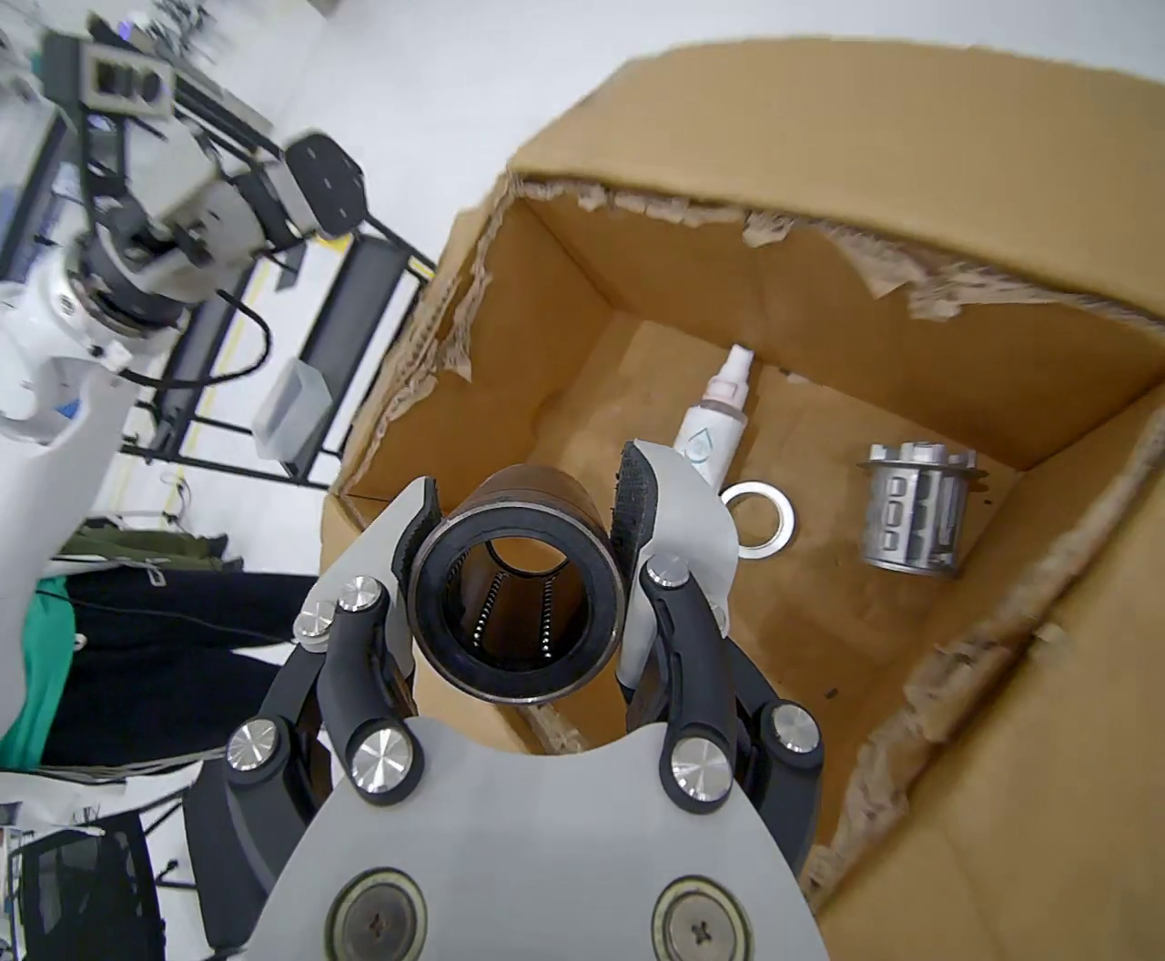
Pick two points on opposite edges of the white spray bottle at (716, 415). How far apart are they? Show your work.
True span ~ 3.6 cm
Endpoints: (693, 405), (745, 427)
Apparent span = sqrt((745 - 693)**2 + (427 - 405)**2) = 56 px
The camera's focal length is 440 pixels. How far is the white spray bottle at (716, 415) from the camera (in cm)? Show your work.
Depth = focal length * true span / apparent span = 440 * 3.6 / 56 = 28.3 cm
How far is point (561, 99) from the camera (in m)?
1.481
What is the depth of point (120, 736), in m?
0.564
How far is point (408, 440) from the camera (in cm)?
29.0
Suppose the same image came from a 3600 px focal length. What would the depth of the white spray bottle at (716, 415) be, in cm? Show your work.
Depth = focal length * true span / apparent span = 3600 * 3.6 / 56 = 231.4 cm
